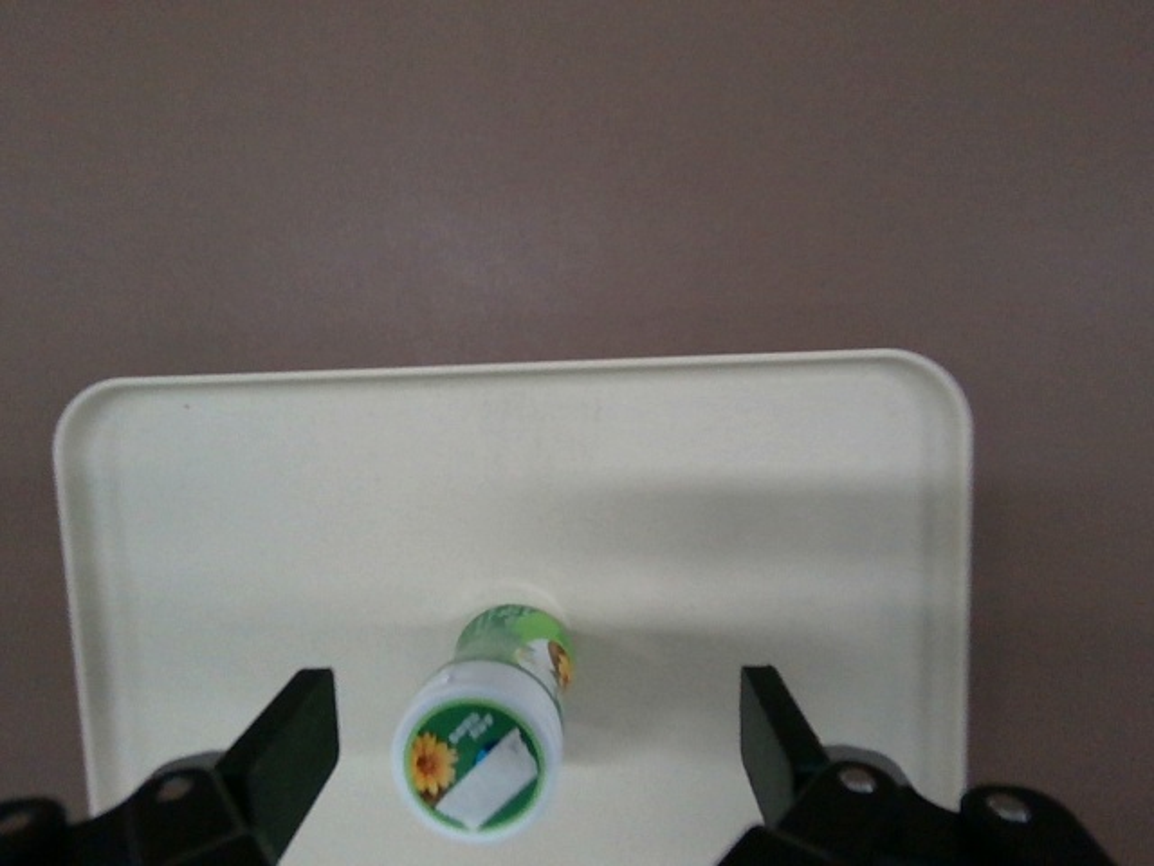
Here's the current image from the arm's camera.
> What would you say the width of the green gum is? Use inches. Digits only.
2.0
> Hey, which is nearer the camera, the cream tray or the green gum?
green gum
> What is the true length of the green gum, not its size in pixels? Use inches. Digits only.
3.7
